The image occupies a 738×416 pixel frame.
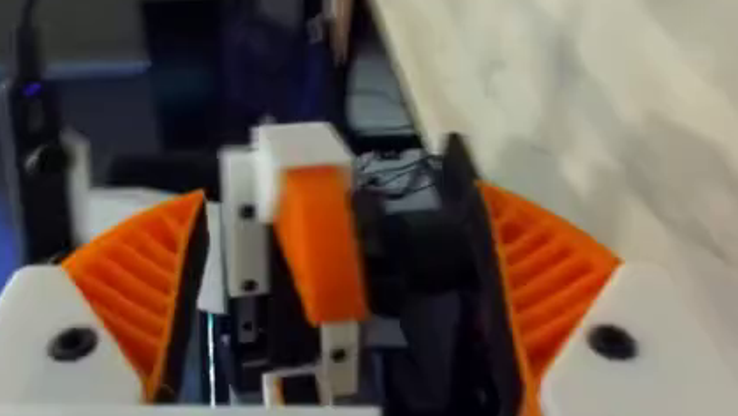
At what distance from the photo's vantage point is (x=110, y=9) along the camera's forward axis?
2.760 m

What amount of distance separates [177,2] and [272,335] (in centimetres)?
157.2

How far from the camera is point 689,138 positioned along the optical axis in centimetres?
28.1

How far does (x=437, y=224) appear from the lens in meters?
0.473

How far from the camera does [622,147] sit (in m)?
0.328

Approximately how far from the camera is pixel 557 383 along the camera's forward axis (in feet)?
0.364

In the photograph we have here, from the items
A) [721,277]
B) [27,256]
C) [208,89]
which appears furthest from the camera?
[208,89]

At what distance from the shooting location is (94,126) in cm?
290.4

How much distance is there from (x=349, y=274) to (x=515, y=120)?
26.1 centimetres

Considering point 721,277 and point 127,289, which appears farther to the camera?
point 721,277

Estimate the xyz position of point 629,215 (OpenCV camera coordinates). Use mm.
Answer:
(127, 3, 326)

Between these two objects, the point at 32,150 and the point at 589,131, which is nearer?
the point at 32,150

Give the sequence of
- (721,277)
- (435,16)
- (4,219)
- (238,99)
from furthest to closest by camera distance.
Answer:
1. (4,219)
2. (238,99)
3. (435,16)
4. (721,277)

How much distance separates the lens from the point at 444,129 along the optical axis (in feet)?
1.906

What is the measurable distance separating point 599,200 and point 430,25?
0.306 metres

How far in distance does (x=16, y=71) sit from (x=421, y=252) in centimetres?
27.8

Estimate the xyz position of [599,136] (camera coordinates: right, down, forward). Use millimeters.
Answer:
(120, -38, 346)

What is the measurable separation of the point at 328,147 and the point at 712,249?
0.532ft

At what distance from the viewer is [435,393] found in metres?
1.757

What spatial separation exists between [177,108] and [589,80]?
170.1 cm

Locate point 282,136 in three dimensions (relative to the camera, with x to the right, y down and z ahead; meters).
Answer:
(-0.036, -0.030, 0.268)

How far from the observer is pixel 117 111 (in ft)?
9.756

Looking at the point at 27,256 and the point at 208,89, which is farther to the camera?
the point at 208,89
